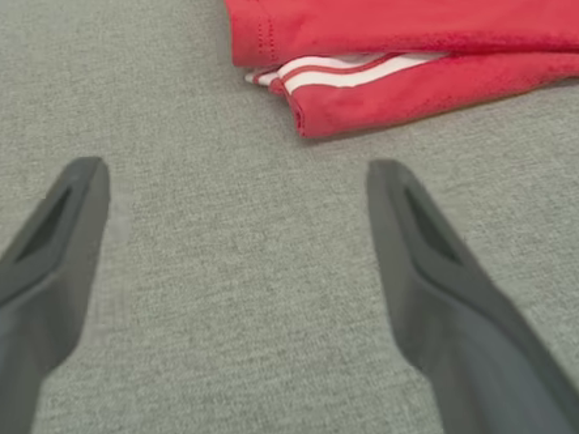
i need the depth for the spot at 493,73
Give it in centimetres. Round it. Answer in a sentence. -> Relative to the camera, the spot at 493,73 sits at a depth of 27 centimetres.
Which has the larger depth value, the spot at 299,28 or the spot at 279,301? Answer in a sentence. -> Of the spot at 299,28 and the spot at 279,301, the more remote from the camera is the spot at 299,28.
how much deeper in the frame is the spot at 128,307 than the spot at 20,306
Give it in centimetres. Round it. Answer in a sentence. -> The spot at 128,307 is farther from the camera than the spot at 20,306 by 13 centimetres.
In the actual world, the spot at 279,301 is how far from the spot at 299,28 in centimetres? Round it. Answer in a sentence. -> A string stretched from the spot at 279,301 to the spot at 299,28 would measure 12 centimetres.
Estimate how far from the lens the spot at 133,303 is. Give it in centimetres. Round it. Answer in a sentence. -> The camera depth at the spot at 133,303 is 20 centimetres.
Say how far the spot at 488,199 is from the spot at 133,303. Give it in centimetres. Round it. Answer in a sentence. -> From the spot at 488,199 to the spot at 133,303 it is 12 centimetres.
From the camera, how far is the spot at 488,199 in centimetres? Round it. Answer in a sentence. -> The camera depth at the spot at 488,199 is 23 centimetres.
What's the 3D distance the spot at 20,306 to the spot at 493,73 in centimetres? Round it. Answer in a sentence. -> In the real scene, the spot at 20,306 and the spot at 493,73 are separated by 23 centimetres, point to point.
